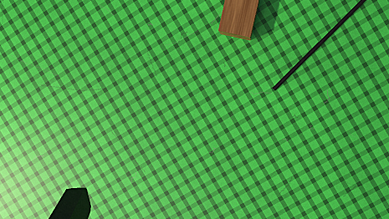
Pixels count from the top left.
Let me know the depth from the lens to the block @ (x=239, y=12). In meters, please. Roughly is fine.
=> Roughly 0.29 meters from the viewpoint.
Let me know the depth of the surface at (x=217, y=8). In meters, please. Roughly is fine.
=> Roughly 0.31 meters from the viewpoint.
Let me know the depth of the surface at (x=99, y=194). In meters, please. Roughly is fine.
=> Roughly 0.34 meters from the viewpoint.
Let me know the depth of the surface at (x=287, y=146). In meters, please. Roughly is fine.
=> Roughly 0.31 meters from the viewpoint.
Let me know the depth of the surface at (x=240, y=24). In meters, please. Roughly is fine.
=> Roughly 0.29 meters from the viewpoint.
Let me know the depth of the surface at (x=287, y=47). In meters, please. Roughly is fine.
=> Roughly 0.31 meters from the viewpoint.
